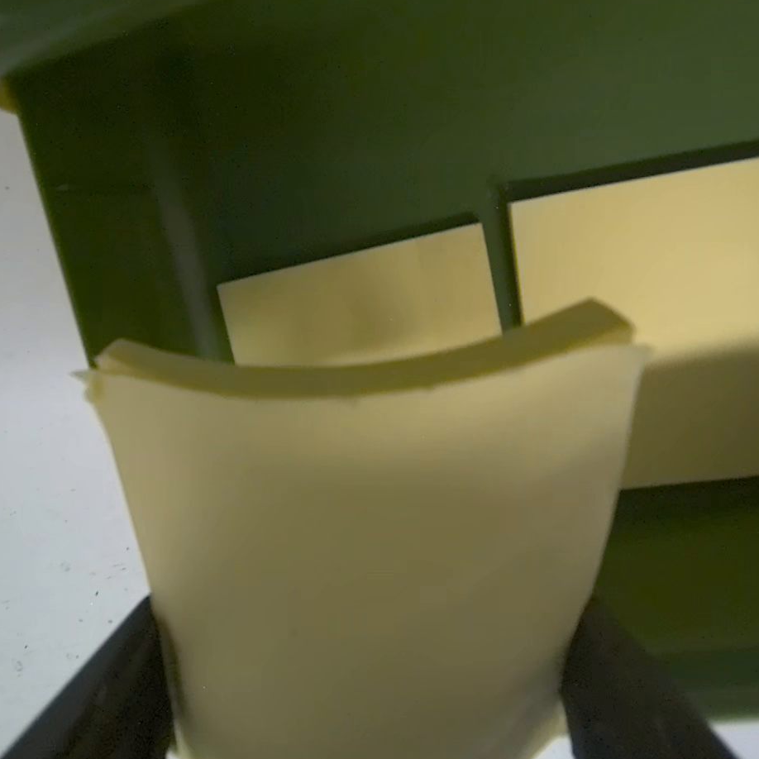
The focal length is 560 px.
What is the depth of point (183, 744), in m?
0.09
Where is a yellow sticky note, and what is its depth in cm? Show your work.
Pixel: (704, 250)
Edge pixels: (671, 173), (709, 478)
Span in pixels = √((709 − 671)² + (478 − 173)²) = 307 px
True span ≈ 8.0 cm
Depth = focal length × true span / span in pixels = 560 × 8.0 / 307 = 14.6 cm
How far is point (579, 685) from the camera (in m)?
0.08
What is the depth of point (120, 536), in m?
0.19
